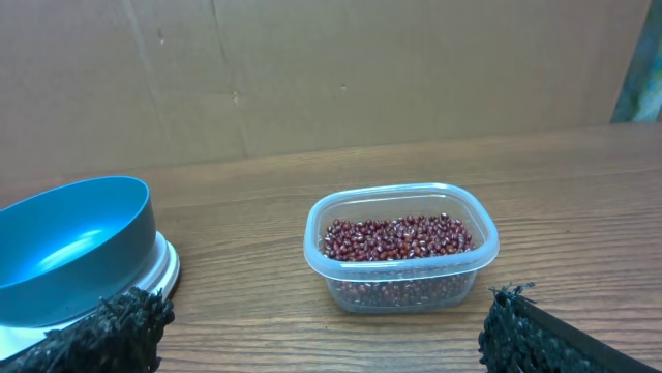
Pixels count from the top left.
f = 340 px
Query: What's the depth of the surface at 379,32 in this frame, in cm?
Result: 53.4
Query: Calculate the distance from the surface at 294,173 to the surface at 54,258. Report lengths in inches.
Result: 12.9
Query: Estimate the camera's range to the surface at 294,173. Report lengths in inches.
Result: 22.1
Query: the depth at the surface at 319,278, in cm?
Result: 34.5
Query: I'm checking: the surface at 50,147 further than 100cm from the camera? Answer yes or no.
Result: No
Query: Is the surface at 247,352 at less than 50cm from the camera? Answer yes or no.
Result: Yes
